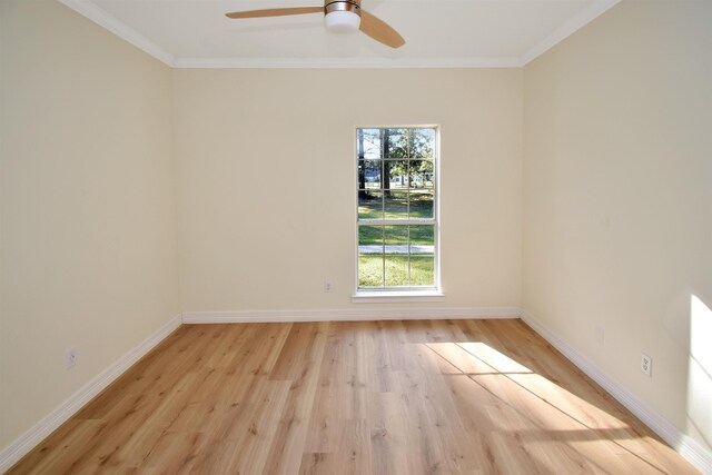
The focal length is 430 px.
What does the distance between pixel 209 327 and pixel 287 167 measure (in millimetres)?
1784

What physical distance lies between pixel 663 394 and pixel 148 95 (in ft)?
14.2

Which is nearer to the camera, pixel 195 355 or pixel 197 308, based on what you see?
pixel 195 355

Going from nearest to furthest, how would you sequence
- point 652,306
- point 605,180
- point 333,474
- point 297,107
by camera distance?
point 333,474 < point 652,306 < point 605,180 < point 297,107

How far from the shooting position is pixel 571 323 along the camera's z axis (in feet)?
11.3

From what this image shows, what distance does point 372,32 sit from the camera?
2.30 meters

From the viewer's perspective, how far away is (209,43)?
372 centimetres

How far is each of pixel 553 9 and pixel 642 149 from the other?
49.8 inches

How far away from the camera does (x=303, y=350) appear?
3656mm

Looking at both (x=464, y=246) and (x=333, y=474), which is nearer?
(x=333, y=474)

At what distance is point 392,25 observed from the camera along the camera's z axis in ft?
10.8

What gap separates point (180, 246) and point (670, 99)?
13.5 ft

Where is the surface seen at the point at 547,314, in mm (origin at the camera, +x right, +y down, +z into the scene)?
(1726, 690, 3854)

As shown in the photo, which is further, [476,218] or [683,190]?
[476,218]

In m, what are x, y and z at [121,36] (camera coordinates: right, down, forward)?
(-1.79, -1.54, 3.28)

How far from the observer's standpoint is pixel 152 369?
3.31 m

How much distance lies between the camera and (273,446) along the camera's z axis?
2.29 m

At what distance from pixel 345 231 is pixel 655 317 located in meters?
2.71

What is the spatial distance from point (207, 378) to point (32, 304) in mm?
1229

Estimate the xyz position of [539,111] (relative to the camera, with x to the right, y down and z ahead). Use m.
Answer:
(1.68, -1.15, 3.93)

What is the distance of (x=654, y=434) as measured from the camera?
94.0 inches

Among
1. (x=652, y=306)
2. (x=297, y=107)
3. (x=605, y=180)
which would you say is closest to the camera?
(x=652, y=306)

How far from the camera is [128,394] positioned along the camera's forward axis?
291cm
